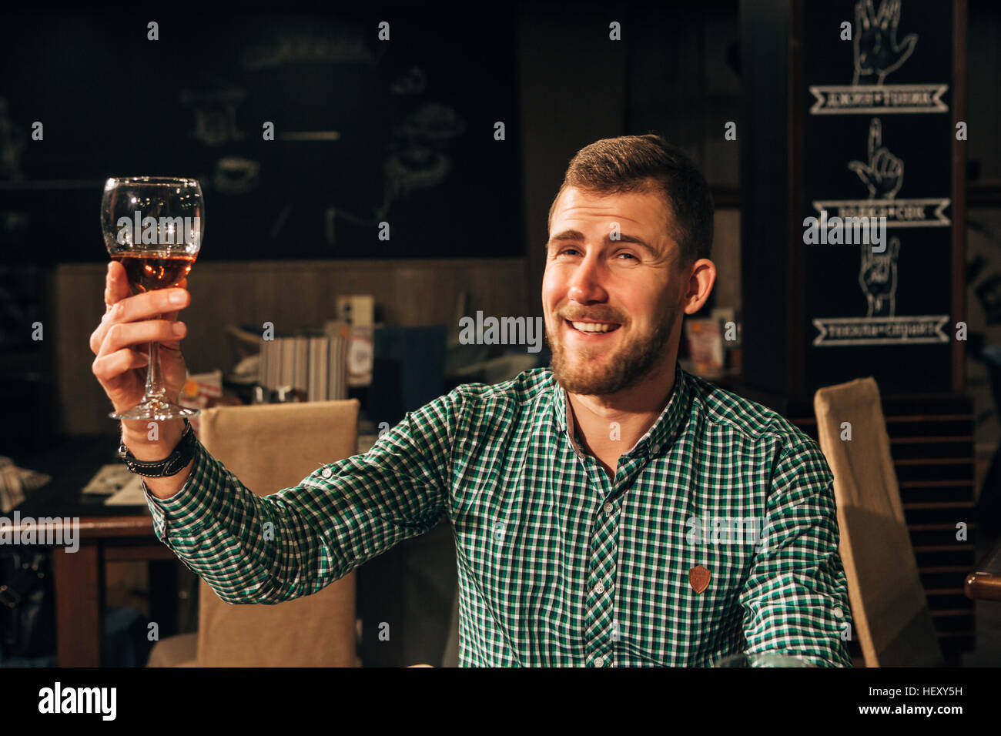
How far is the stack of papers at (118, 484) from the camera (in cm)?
253.1
